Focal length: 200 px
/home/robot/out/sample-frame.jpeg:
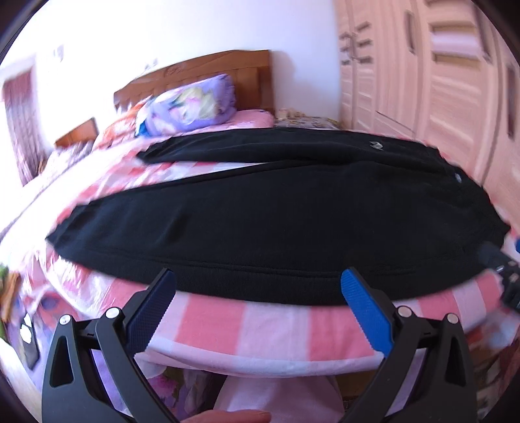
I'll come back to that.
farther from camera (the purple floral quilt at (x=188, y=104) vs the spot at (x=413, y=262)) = purple floral quilt at (x=188, y=104)
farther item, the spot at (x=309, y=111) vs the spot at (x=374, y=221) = spot at (x=309, y=111)
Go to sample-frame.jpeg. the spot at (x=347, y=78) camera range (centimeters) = 119
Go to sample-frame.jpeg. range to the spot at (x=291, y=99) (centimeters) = 159
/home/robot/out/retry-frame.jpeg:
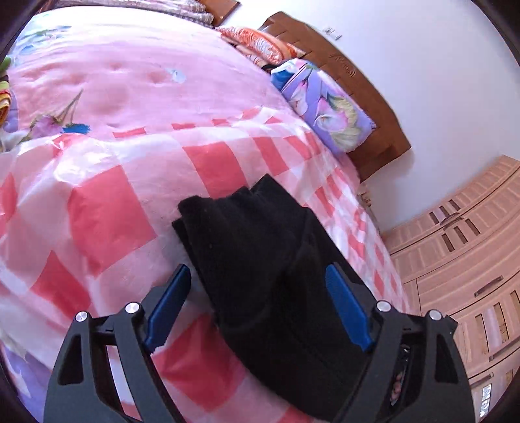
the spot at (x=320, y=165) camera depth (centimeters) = 45
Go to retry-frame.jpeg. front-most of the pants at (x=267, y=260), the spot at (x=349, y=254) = pants at (x=267, y=260)
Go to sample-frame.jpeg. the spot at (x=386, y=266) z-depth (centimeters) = 16
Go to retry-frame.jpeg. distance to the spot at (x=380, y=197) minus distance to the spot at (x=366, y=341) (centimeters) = 156
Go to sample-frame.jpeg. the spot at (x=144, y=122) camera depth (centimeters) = 113
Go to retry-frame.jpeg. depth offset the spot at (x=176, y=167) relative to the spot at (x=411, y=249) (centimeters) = -106
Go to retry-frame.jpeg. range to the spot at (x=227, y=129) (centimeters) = 24
